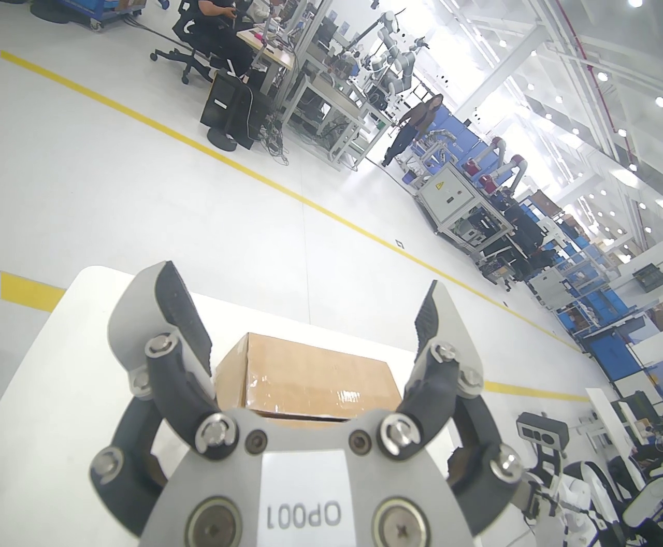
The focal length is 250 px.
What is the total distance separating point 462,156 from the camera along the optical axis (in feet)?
17.631

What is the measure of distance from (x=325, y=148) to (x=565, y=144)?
6.733 metres

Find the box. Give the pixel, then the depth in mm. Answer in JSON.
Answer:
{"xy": [311, 375], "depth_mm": 391}

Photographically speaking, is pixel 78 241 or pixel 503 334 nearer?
pixel 78 241

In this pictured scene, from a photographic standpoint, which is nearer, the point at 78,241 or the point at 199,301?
the point at 199,301

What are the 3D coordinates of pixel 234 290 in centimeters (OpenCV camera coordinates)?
(-44.1, 11.3, 135.3)

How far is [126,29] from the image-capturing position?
2.326 meters

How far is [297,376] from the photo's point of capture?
1.232ft

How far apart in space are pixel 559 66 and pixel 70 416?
8.629m

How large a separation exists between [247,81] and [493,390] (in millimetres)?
3730

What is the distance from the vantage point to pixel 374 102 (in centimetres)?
350.5

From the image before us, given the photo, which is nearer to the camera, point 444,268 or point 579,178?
point 444,268

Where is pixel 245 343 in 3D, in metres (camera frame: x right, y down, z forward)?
(-0.104, 0.110, 0.368)

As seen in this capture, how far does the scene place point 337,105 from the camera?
2985mm

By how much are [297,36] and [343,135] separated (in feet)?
4.109

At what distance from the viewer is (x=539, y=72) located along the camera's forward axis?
5215 mm

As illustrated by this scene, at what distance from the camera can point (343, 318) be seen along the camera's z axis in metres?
1.719

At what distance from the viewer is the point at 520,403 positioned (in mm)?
2488
